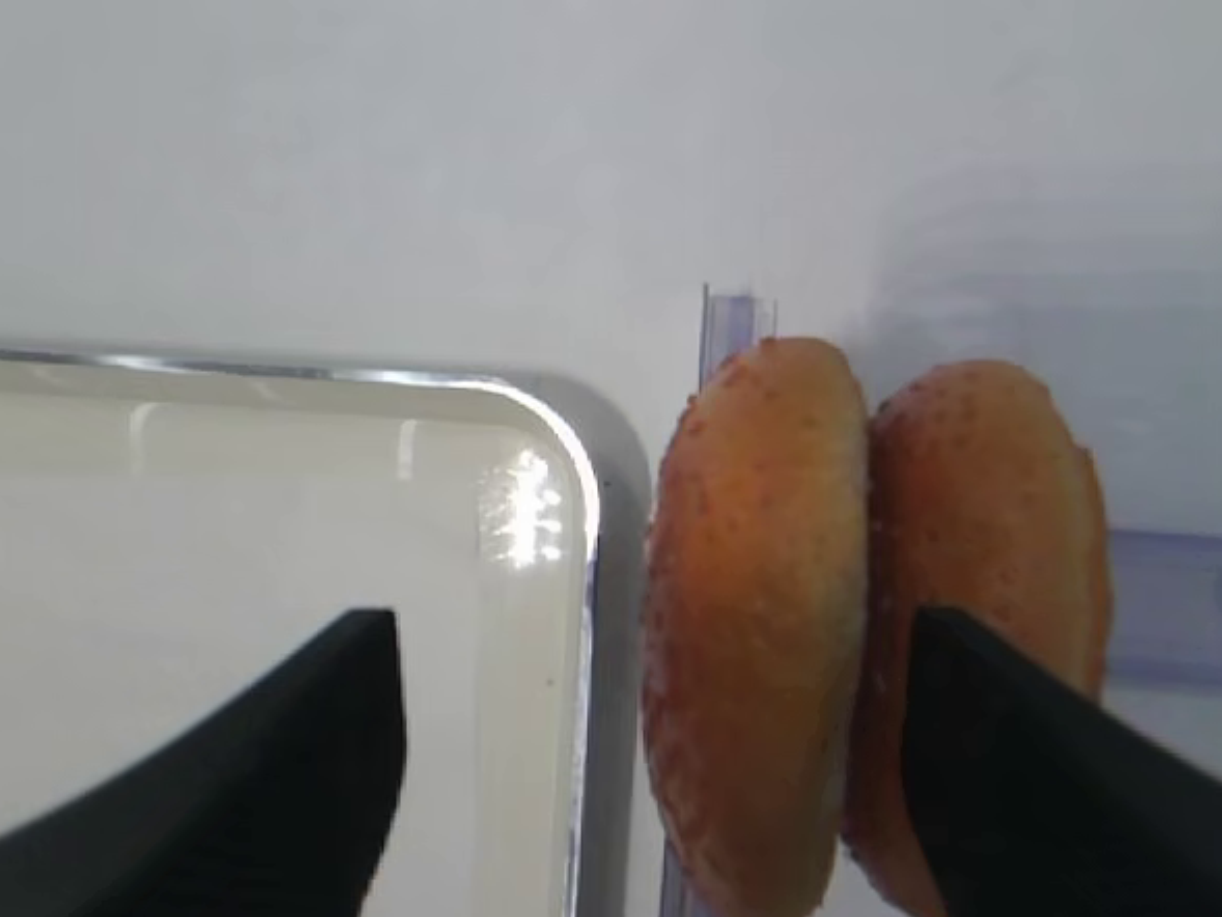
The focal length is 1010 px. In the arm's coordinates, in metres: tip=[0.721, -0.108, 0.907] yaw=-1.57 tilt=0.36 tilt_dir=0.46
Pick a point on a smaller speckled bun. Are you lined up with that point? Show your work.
Smaller speckled bun: at (758, 534)
Where the gripper would land: (665, 651)
Offset right in the picture ≈ 0.012 m
Offset up in the picture ≈ 0.016 m
Picture right, in the arm's axes = (cos(yaw), sin(yaw)) = (cos(-1.57), sin(-1.57)) = (0.001, -1.000)
Picture up, in the arm's axes = (-sin(yaw), cos(yaw)) = (1.000, 0.001)
Move = offset right · picture right + offset up · picture up = 0.012 · (0.001, -1.000) + 0.016 · (1.000, 0.001) = (0.016, -0.012) m
New position = tip + move = (0.721, -0.108) + (0.016, -0.012) = (0.737, -0.120) m
Length of the move = √(0.016² + (-0.012)²) = 0.02000 m
Lined up (within 0.02 m)? 0.02000 ≥ 0.02, so no
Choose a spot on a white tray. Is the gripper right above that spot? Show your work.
White tray: at (189, 513)
Where the gripper would land: (665, 651)
Offset right in the picture ≈ -0.135 m
Offset up in the picture ≈ 0.004 m
Picture right, in the arm's axes = (cos(yaw), sin(yaw)) = (cos(-1.57), sin(-1.57)) = (0.001, -1.000)
Picture up, in the arm's axes = (-sin(yaw), cos(yaw)) = (1.000, 0.001)
Move = offset right · picture right + offset up · picture up = -0.135 · (0.001, -1.000) + 0.004 · (1.000, 0.001) = (0.004, 0.135) m
New position = tip + move = (0.721, -0.108) + (0.004, 0.135) = (0.725, 0.027) m
Length of the move = √(0.004² + 0.135²) = 0.135 m
Lined up (within 0.02 m)? 0.135 ≥ 0.02, so no
